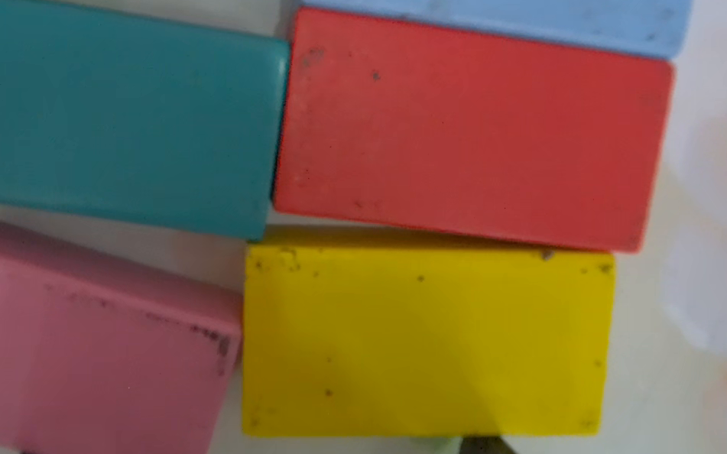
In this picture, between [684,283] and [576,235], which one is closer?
[576,235]

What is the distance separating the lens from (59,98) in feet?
0.22

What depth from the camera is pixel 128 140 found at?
7.0cm

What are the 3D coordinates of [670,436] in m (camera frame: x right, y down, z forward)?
(0.060, 0.038, 0.122)

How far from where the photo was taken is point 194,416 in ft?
0.27

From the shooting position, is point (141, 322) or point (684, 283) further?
point (684, 283)

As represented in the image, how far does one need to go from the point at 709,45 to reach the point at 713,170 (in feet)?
0.07

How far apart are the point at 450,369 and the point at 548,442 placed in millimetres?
37

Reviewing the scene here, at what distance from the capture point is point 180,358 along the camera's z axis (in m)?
0.08

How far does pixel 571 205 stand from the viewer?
0.291 feet

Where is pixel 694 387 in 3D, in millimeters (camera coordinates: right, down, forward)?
(64, 29, 121)

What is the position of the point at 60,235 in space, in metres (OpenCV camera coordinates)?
(-0.054, 0.001, 0.084)

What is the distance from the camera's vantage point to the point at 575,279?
9.3 cm

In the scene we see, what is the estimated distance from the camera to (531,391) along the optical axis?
0.10 m

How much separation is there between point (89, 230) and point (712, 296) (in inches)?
4.73

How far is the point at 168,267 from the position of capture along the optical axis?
0.09m

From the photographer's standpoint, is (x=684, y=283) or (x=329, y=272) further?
(x=684, y=283)

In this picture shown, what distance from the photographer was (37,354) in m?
0.07

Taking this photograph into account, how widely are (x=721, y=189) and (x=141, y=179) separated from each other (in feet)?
0.35

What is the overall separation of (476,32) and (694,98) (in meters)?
0.05
